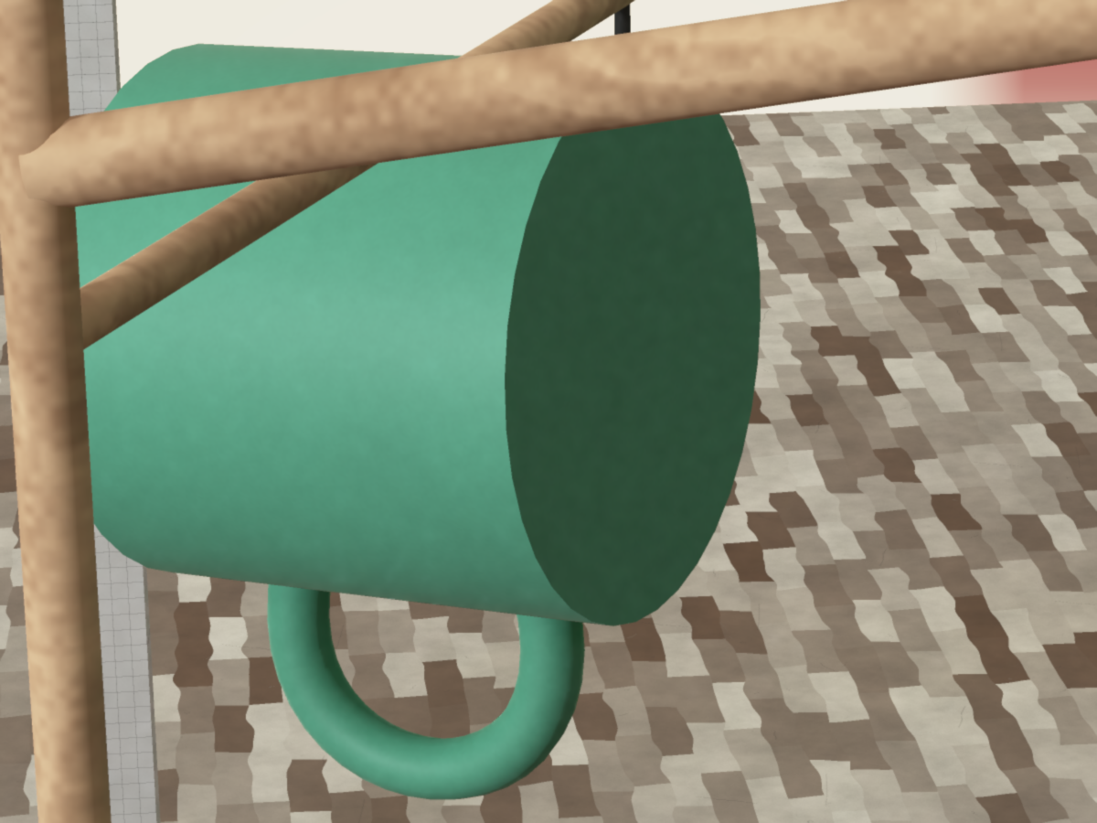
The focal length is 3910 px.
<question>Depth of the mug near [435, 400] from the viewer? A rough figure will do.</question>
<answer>550 millimeters</answer>
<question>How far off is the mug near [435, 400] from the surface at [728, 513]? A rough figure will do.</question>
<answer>2794 millimeters</answer>
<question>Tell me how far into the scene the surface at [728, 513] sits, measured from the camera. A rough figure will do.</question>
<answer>3338 millimeters</answer>
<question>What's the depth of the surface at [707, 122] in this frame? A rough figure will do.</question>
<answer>594 millimeters</answer>
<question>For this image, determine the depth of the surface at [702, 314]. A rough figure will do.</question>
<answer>598 millimeters</answer>
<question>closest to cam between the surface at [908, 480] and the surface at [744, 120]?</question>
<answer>the surface at [908, 480]</answer>
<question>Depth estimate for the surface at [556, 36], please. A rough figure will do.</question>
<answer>540 millimeters</answer>
